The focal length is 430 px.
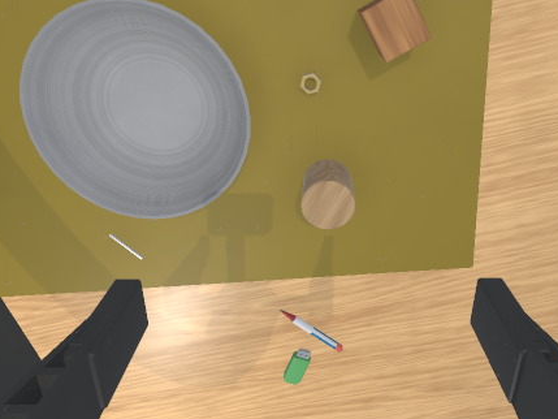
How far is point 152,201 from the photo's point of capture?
1.307ft

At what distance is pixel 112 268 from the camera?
0.477 metres

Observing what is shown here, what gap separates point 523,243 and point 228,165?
30.4cm

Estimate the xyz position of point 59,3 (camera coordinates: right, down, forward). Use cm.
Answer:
(-17.7, -16.8, 36.0)

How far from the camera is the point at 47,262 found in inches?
18.88

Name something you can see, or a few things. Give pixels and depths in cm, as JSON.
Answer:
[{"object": "block", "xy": [394, 22], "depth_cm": 29.5}, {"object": "cylinder", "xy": [328, 194], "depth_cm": 35.9}, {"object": "bowl", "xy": [134, 107], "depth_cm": 39.0}, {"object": "nut", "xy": [312, 76], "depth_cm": 35.7}, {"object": "pen", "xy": [314, 331], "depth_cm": 48.4}]

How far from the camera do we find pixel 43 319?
51.6cm

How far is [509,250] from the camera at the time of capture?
1.398 ft

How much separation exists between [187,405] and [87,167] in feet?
1.070

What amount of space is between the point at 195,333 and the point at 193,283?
0.226 feet

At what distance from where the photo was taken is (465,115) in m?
0.368

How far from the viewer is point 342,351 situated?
50.4cm

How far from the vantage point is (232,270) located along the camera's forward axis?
465 mm

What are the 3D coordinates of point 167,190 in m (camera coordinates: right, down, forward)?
(-0.099, -0.018, 0.401)
